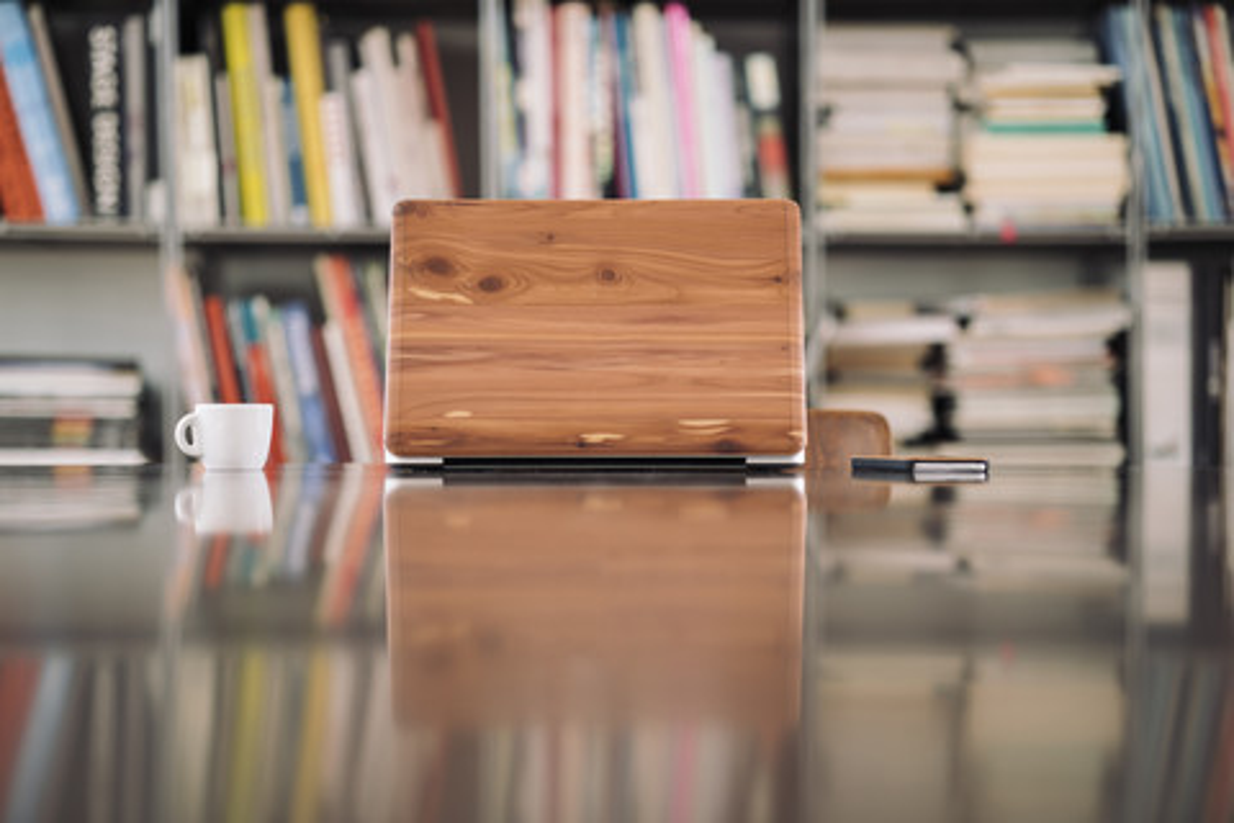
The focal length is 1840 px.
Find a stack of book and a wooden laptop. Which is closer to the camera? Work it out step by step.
Stack of book: pixel (888, 129), depth ≈ 228.8 cm
Wooden laptop: pixel (592, 330), depth ≈ 155.3 cm
Comparison: 155.3 < 228.8
Closer to the camera: wooden laptop
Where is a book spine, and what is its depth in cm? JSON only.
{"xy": [353, 340], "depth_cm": 228.4}
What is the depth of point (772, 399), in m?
1.533
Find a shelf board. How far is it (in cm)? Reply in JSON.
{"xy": [978, 240], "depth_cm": 231.9}
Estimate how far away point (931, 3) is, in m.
2.378
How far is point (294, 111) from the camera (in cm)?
227.0
